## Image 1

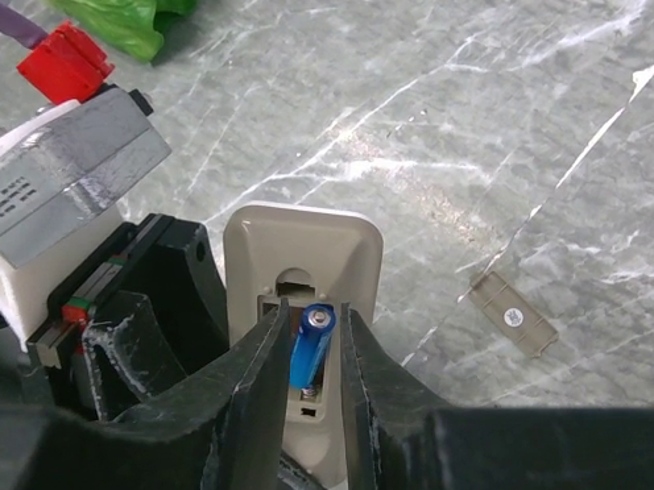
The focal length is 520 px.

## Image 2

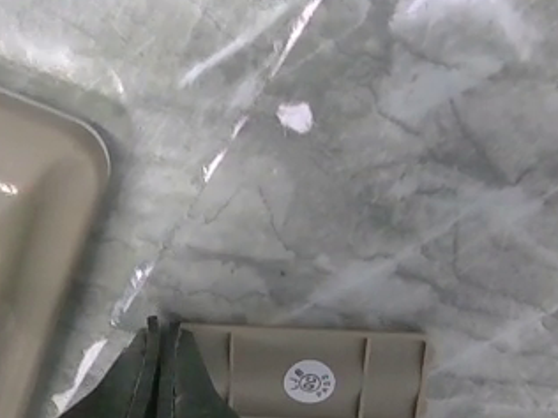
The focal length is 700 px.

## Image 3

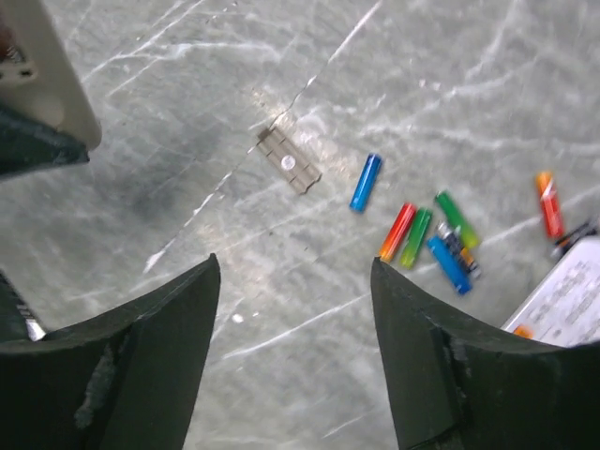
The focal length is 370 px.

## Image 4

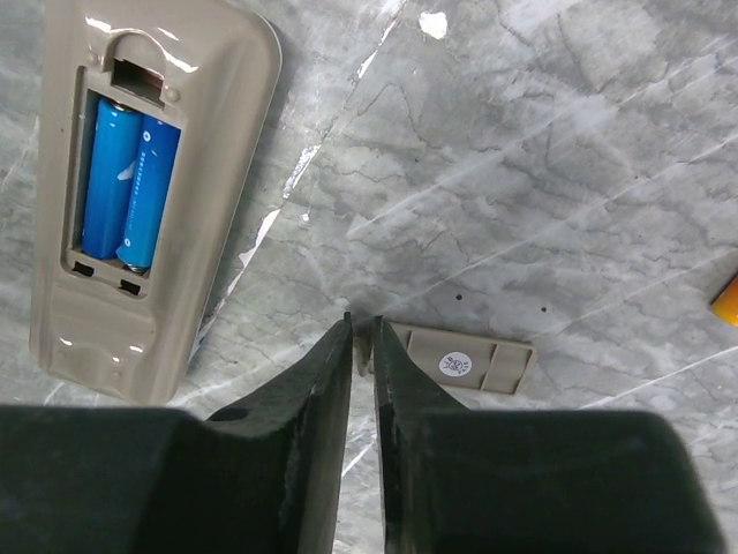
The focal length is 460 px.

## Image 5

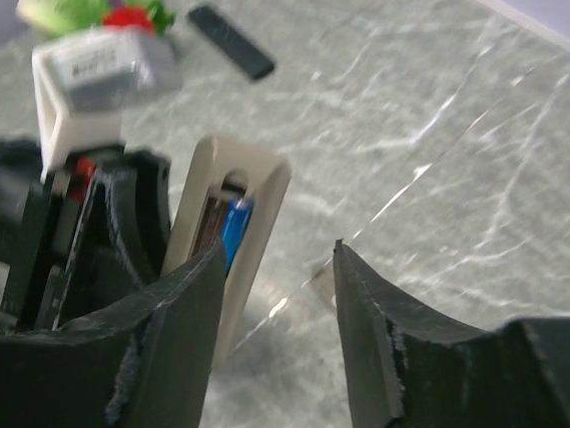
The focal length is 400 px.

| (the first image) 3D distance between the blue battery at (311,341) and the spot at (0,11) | 5 inches |
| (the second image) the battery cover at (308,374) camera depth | 6 inches |
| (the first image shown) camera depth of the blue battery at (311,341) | 6 inches |
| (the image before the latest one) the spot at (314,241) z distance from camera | 5 inches |
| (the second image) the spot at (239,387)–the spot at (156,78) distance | 3 inches |
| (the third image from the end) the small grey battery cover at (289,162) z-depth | 11 inches |
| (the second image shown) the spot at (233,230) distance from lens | 6 inches |
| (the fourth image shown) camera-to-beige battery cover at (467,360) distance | 6 inches |
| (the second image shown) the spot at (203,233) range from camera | 6 inches |
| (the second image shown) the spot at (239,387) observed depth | 6 inches |
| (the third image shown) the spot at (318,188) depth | 11 inches |
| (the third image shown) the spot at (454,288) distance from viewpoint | 10 inches |
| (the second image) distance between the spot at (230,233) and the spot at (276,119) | 1 inch |
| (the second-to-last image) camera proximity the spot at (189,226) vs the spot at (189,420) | the spot at (189,420) |
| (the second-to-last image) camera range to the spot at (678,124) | 5 inches |
